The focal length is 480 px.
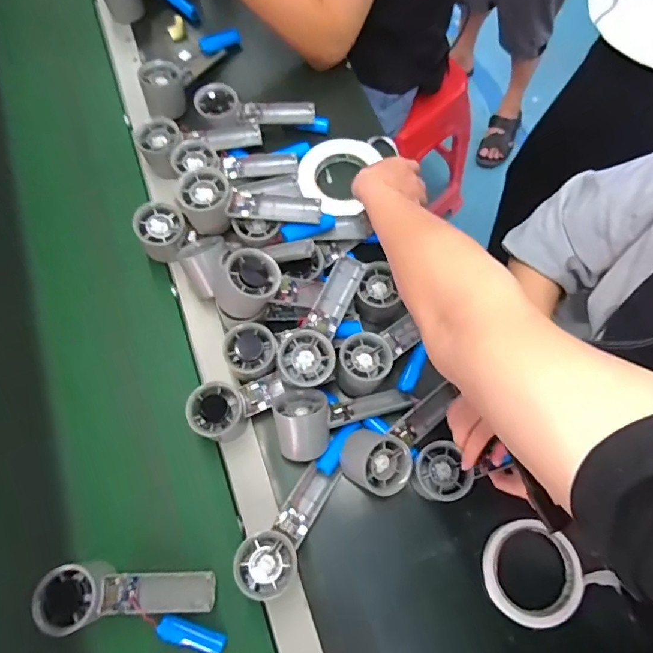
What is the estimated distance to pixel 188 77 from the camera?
0.69m

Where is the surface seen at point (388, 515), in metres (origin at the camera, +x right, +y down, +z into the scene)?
(0.066, 0.200, 0.506)

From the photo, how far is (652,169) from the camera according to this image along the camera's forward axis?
1.429 feet

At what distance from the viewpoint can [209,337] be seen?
1.964ft

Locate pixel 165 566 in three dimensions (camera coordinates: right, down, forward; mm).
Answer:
(-166, 248, 505)

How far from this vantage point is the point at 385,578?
19.44 inches

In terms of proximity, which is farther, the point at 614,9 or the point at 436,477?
the point at 614,9

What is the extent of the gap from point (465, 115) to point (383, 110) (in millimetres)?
359

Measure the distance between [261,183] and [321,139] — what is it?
127 mm

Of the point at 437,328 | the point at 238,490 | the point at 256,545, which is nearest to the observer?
the point at 437,328

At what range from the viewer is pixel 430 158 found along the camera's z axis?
1.47 m

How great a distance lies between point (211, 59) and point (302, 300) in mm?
451

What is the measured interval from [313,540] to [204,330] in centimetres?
27.7

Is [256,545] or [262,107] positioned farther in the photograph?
[262,107]

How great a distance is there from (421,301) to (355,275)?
0.731 ft

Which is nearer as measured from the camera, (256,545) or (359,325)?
(256,545)

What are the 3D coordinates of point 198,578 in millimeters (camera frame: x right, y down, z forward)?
(-127, 251, 484)

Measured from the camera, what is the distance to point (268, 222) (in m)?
0.57

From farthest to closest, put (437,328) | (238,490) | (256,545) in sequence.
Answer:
(238,490)
(256,545)
(437,328)

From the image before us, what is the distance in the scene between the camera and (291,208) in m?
0.56

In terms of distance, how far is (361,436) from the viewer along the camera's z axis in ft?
1.68

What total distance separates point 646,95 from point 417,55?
15.73 inches

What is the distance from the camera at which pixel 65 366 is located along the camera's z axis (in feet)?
1.99
